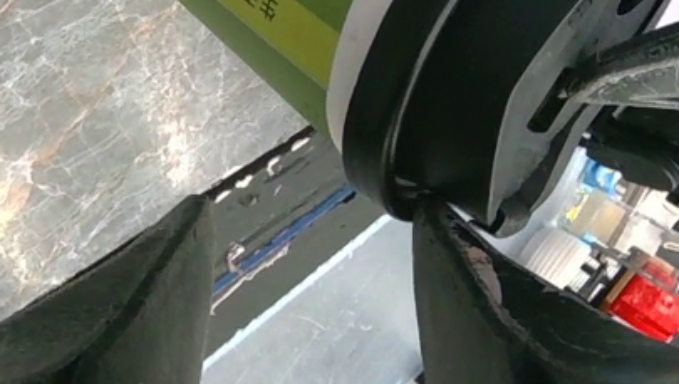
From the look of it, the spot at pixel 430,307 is 117 mm from the camera.
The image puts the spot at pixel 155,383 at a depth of 90 mm.
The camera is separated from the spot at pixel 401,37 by 110 mm.
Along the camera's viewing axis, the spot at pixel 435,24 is 108 mm out.
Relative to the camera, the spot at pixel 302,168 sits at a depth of 345 mm.
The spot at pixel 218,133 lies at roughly 279 mm from the camera.
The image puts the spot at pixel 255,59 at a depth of 138 mm.
